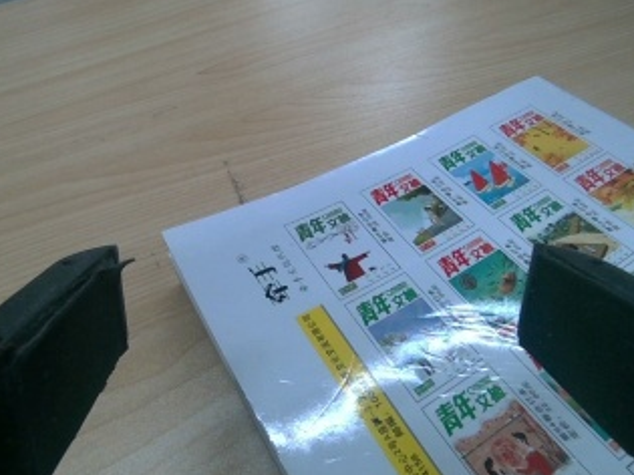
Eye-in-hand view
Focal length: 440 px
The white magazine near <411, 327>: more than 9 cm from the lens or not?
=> yes
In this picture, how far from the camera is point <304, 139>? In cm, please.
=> Relative to the camera, point <304, 139> sits at a depth of 21.6 cm.
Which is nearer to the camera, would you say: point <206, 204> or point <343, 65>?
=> Of point <206, 204> and point <343, 65>, the lower depth value goes to point <206, 204>.
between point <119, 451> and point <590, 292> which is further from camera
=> Between point <119, 451> and point <590, 292>, the greater distance from the camera belongs to point <119, 451>.
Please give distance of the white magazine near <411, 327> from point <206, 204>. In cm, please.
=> The 3D distance between the white magazine near <411, 327> and point <206, 204> comes to 10.5 cm.
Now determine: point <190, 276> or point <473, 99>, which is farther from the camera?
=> In terms of distance to the camera, between point <190, 276> and point <473, 99> the larger belongs to point <473, 99>.
